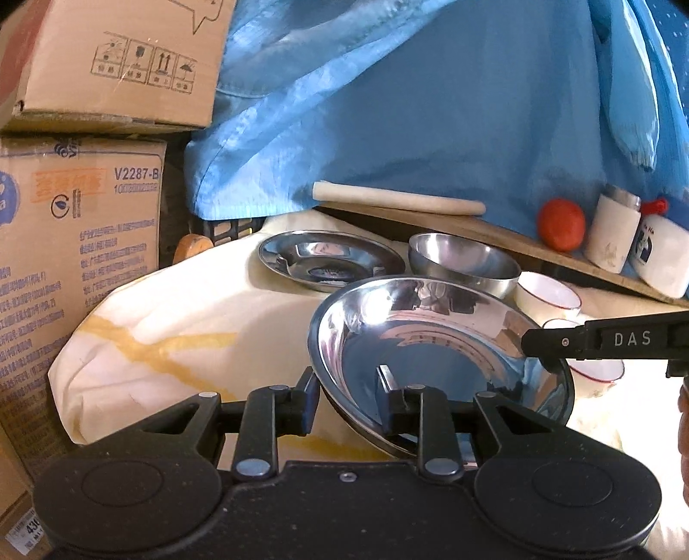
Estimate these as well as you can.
(1) What's the z-distance of the point at x=125, y=69 from the camera? In millimeters, please. No need to be exact.
Solution: 124 mm
(2) What's the z-distance of the point at x=189, y=287 from the camera? In millimeters, please. No need to be exact.
Solution: 243 mm
(3) What's the z-distance of the point at x=391, y=73 from the camera? In millimeters, please. No need to be exact.
Solution: 340 mm
(4) What's the z-distance of the point at x=612, y=191 from the camera? In millimeters, please. No need to be exact.
Solution: 293 mm
